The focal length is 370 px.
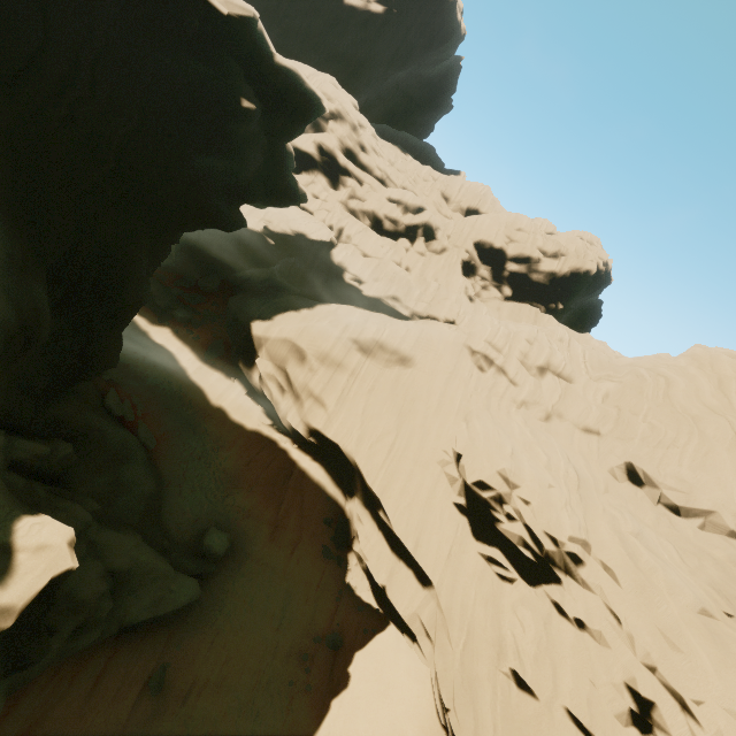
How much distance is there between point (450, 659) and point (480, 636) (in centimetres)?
168

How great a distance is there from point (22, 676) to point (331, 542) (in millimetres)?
13493

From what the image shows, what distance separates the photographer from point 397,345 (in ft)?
81.8

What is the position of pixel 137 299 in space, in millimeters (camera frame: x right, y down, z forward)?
(-8850, -2626, 14125)

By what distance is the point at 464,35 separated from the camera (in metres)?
64.2

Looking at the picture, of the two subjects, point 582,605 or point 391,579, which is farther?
point 391,579

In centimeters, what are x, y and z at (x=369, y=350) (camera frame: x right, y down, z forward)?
(12, -121, 2505)

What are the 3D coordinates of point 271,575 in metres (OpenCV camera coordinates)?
(-4.74, 10.25, 18.17)

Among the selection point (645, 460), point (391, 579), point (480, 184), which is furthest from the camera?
point (480, 184)

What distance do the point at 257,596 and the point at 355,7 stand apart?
205 feet

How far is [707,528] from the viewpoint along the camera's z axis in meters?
17.9

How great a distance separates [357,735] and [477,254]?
36396 mm

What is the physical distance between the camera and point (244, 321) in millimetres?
27047

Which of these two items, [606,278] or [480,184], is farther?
[480,184]

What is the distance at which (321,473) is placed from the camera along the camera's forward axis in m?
23.1

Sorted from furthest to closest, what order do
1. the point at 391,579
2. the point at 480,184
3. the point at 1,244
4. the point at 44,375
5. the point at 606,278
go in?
the point at 480,184 → the point at 606,278 → the point at 391,579 → the point at 44,375 → the point at 1,244

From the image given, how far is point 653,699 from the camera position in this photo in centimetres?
1278

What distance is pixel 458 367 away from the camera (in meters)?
24.7

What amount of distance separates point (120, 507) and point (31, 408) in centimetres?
531

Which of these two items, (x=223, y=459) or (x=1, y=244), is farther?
(x=223, y=459)

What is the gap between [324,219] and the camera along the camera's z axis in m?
34.2

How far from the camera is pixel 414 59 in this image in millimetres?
57906

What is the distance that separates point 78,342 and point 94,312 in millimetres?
1184
